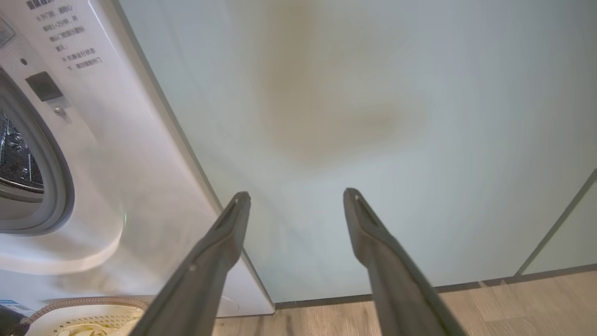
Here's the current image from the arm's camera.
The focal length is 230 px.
estimated depth of pixel (46, 139):
22 cm
the washing machine @ (117, 154) observed depth:
20 cm
Euclidean distance pixel (435, 36) to pixel (454, 299):
51 cm
